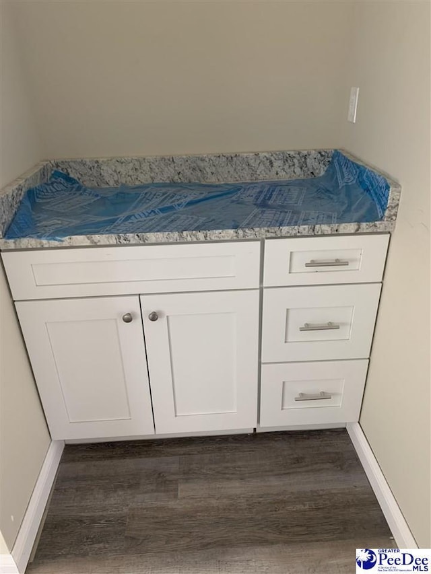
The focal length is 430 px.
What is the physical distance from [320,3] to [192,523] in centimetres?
187

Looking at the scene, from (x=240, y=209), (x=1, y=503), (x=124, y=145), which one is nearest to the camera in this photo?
(x=1, y=503)

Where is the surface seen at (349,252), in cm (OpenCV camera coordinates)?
(42, -11, 134)

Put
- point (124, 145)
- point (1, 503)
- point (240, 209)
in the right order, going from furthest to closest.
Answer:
point (124, 145), point (240, 209), point (1, 503)

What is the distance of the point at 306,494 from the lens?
148cm

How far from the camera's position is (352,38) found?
1.59 meters

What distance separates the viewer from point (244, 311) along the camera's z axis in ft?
4.65

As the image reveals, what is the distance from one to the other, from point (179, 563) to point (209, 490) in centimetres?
26

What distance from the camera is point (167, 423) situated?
63.2 inches

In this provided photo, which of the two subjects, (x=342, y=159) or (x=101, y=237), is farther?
(x=342, y=159)

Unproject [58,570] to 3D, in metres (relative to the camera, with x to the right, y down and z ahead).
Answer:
(-0.47, 0.85, 1.28)

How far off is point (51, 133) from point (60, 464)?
129 cm

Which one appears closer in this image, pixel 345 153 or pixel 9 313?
pixel 9 313

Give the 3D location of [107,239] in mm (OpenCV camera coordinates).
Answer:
(-320, -141, 1271)

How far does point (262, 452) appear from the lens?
1.64m

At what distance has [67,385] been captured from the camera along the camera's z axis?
4.94ft

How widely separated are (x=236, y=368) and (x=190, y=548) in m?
0.57

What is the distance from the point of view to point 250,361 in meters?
1.50

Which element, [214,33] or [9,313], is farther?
[214,33]

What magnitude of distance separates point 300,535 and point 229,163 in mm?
1368

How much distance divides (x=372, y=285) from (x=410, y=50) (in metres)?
0.67

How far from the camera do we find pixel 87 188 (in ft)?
5.67

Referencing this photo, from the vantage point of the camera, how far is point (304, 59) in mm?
1648
